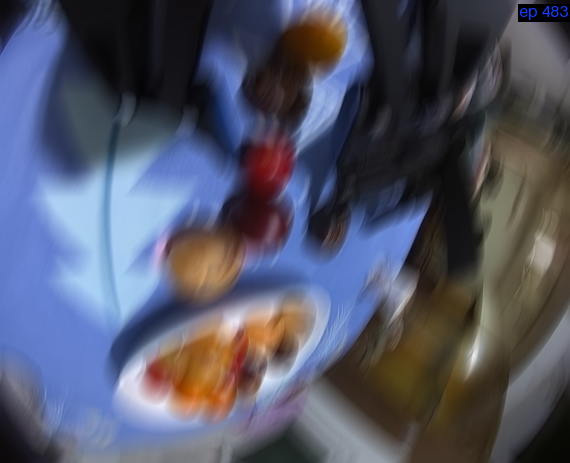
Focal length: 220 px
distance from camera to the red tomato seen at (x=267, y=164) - 112mm
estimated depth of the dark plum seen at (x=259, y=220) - 121mm
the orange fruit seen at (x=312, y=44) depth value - 87mm
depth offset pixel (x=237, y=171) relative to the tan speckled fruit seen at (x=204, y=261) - 24mm
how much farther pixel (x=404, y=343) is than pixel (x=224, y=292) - 1102mm
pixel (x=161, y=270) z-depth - 127mm
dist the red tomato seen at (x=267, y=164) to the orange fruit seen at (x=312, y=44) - 71mm
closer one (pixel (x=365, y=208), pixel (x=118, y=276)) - pixel (x=118, y=276)
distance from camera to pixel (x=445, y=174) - 115mm
